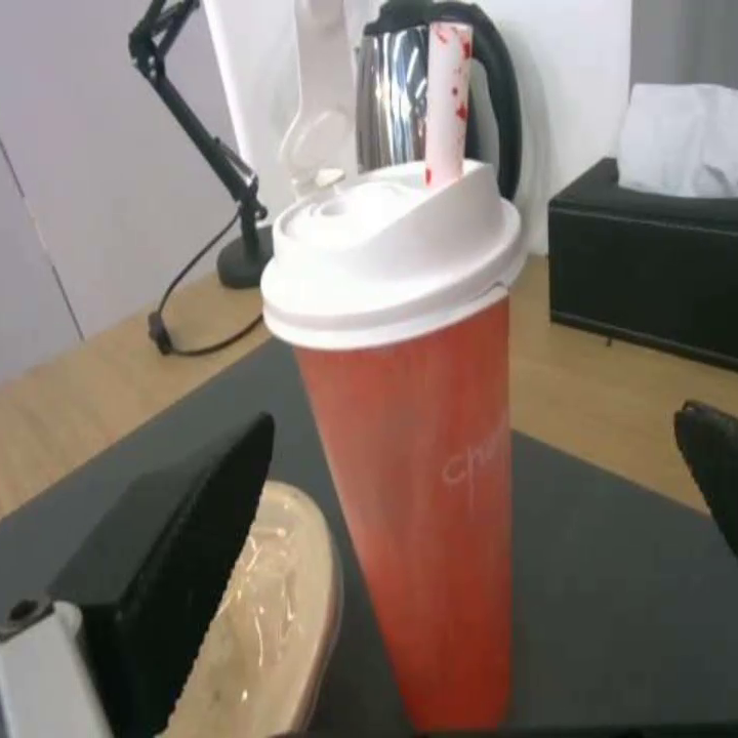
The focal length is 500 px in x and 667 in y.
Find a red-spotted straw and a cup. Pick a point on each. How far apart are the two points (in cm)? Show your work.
Red-spotted straw: pixel (448, 98), depth ≈ 13.3 cm
Cup: pixel (420, 492), depth ≈ 16.4 cm
Gap in the image plane ≈ 8.5 cm
Depth gap = 16.4 - 13.3 = 3.1 cm
Straight-line distance = √(gap in the image plane² + depth gap²) = √(8.5² + 3.1²) = 9.0 cm
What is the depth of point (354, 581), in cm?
31.4
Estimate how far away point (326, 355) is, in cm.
14.5
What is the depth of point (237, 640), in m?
0.257
